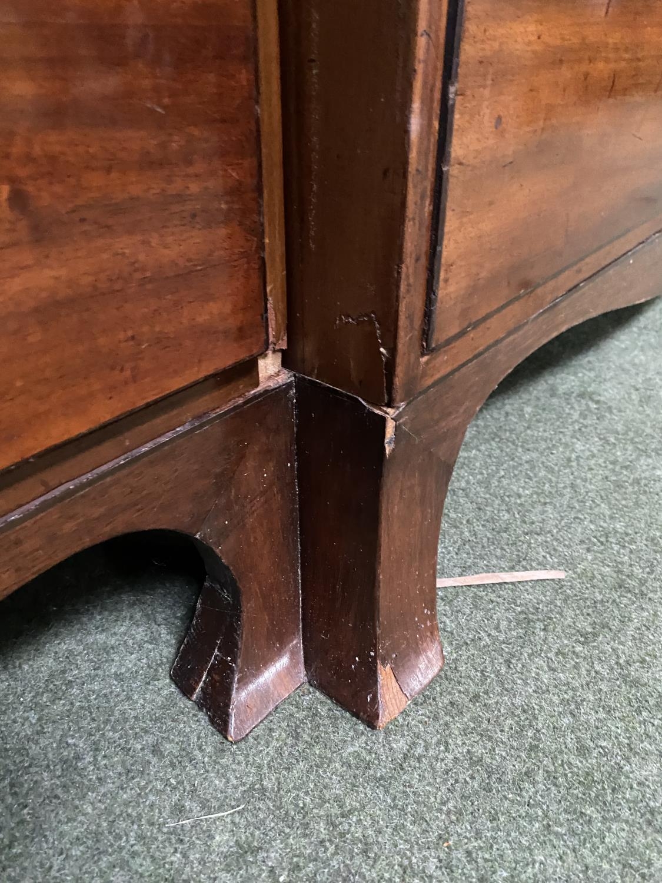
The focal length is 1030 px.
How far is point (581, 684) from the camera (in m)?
0.432
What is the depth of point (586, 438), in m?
0.598
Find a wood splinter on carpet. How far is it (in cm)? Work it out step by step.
Pixel: (501, 578)
Endpoints: (437, 583), (565, 573)
Size in the image = √((565 - 437)² + (583 - 573)²) = 128 px
True size ≈ 6.0 cm
Depth = focal length × true size / size in the image = 1030 × 6.0 / 128 = 48.3 cm
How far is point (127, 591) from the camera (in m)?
0.478
